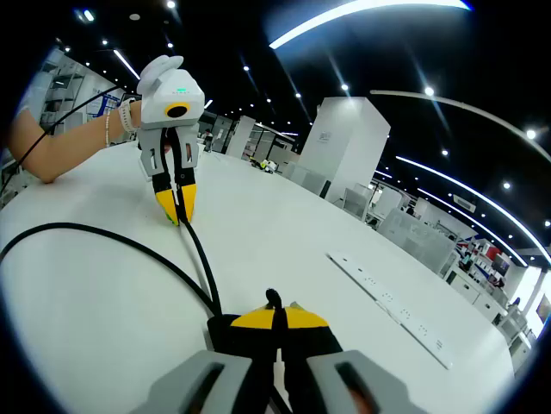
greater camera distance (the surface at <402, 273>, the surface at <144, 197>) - the surface at <402, 273>
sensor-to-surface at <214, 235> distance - 228 mm
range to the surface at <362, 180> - 3057 mm
